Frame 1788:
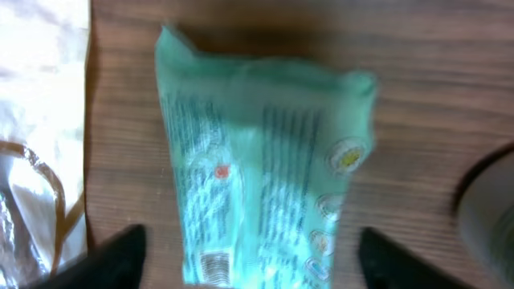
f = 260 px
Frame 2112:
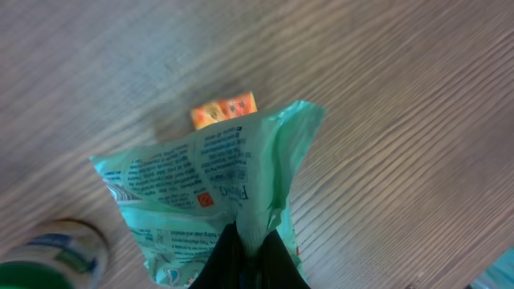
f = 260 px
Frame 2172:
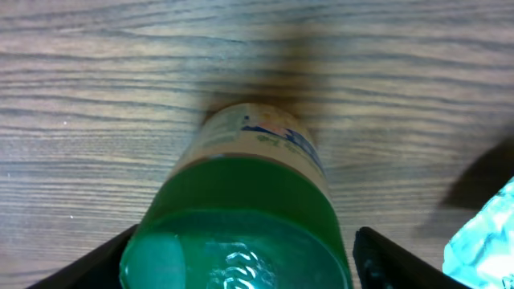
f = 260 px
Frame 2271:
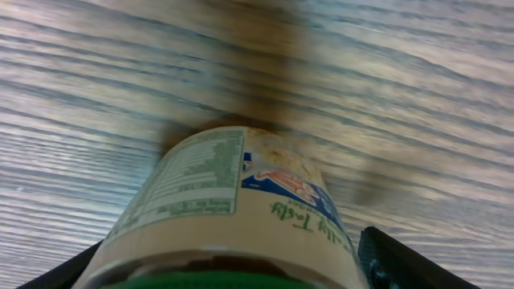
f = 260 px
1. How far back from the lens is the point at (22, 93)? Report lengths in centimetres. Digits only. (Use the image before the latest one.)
14.1
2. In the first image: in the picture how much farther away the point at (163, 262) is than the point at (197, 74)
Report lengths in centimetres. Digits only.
7.5
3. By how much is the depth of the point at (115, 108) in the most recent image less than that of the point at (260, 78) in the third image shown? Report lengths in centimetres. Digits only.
3.9
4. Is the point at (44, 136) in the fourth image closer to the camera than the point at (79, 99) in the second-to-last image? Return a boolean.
True
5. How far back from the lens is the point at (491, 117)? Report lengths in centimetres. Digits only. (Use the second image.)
31.7
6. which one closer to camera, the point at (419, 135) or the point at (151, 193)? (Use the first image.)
point at (419, 135)
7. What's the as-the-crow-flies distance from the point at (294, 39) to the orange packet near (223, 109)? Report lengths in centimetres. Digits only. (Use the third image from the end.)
9.8
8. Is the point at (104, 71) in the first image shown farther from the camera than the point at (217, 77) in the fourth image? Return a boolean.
True
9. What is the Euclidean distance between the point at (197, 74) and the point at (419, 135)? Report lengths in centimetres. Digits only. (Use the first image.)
9.1
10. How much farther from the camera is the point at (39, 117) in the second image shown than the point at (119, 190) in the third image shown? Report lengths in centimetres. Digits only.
4.2
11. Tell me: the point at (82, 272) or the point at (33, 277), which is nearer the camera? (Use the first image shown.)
point at (82, 272)
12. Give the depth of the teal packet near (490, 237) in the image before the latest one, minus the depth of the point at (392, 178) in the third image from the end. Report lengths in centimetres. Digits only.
-17.1
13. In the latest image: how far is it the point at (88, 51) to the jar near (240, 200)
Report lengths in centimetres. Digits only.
7.0
